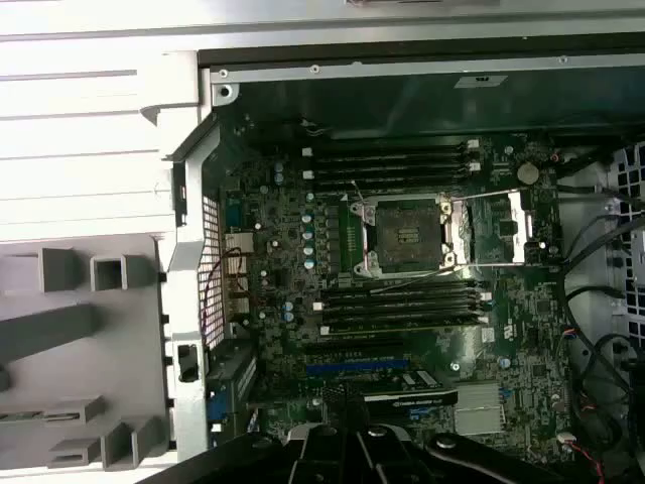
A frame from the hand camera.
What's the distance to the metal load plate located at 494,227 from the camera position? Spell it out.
Thirty-seven centimetres.
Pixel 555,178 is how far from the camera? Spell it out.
Thirty-seven centimetres.
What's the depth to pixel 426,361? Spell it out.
Thirty-six centimetres.
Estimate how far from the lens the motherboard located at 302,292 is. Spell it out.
Thirty-six centimetres.
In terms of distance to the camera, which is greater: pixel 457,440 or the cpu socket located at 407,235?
The cpu socket located at 407,235.
